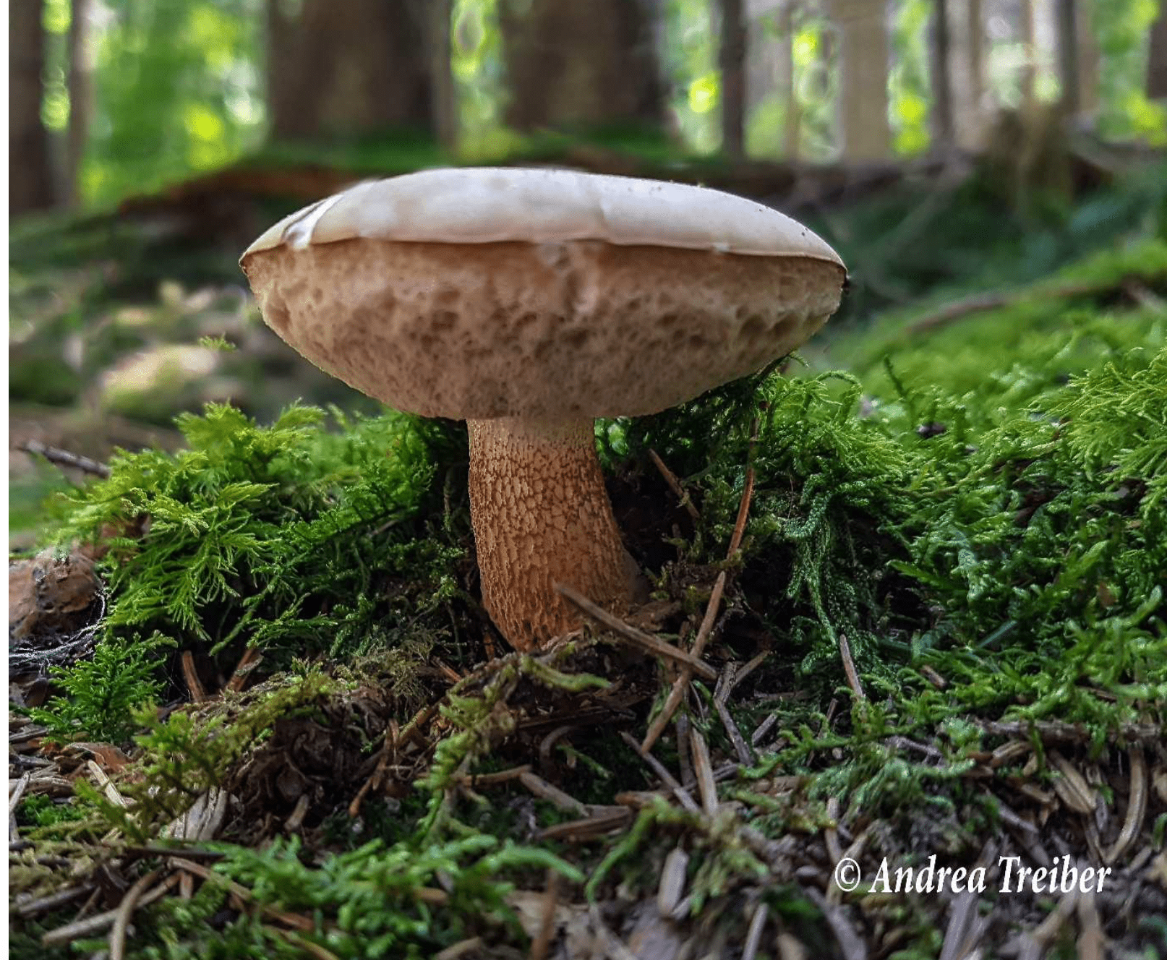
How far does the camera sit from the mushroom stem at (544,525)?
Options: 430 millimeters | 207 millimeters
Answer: 207 millimeters
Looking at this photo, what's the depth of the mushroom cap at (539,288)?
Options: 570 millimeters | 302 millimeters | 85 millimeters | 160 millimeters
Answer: 160 millimeters
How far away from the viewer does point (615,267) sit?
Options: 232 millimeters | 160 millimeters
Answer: 160 millimeters
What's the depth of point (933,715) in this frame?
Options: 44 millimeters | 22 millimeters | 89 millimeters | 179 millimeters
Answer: 179 millimeters
